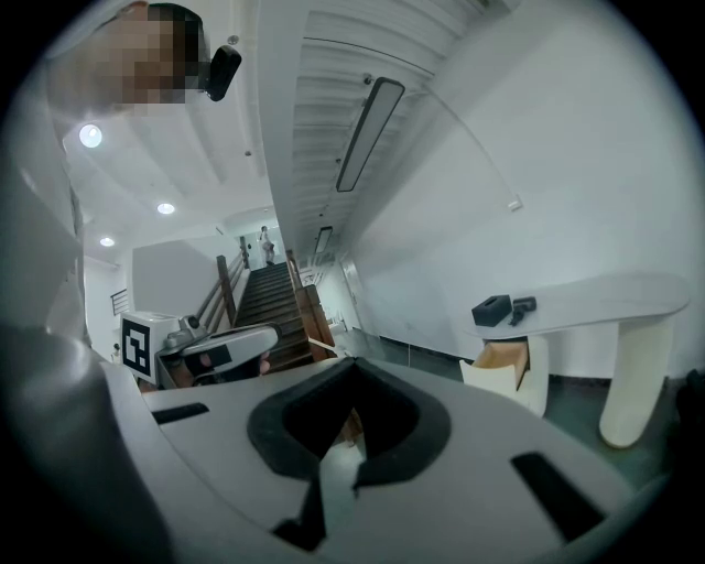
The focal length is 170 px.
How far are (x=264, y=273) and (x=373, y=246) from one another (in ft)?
11.403

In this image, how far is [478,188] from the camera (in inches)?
37.98

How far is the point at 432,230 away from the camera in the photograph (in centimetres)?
152.2

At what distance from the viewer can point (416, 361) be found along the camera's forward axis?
6.681 feet

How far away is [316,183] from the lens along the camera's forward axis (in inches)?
76.90

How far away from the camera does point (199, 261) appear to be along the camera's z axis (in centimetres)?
225.7

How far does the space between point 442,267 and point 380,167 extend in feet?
4.793

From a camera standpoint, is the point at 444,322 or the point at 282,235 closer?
the point at 444,322

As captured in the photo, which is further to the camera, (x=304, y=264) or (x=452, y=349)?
(x=304, y=264)

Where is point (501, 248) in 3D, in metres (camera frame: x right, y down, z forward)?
(1.052, -0.218, 0.951)

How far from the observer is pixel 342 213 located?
2975 millimetres

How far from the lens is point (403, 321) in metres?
2.509

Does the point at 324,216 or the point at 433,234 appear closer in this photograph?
the point at 433,234

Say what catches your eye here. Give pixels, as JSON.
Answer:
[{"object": "tabletop", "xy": [616, 295]}]

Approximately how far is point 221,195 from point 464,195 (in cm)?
579.2

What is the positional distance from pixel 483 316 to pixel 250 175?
5.598 m

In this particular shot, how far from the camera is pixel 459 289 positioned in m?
1.411

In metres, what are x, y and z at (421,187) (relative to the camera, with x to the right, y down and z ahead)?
(0.659, -0.896, 1.457)
